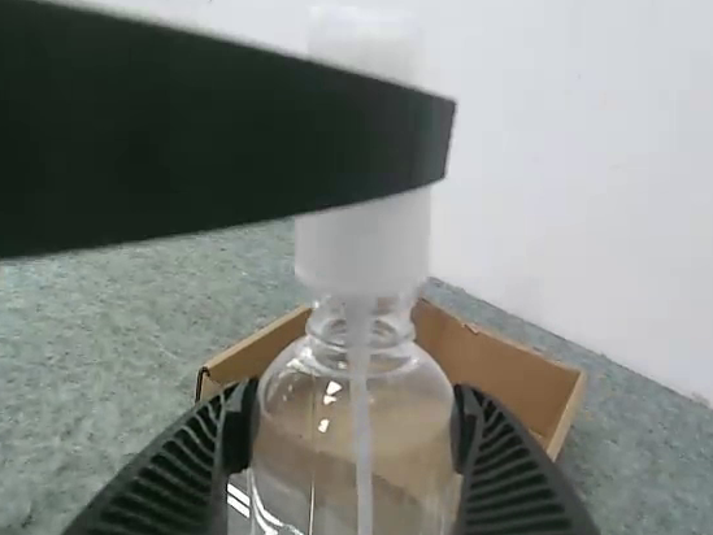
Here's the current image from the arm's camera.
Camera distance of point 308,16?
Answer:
roughly 0.545 meters
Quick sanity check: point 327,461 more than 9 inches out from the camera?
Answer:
no
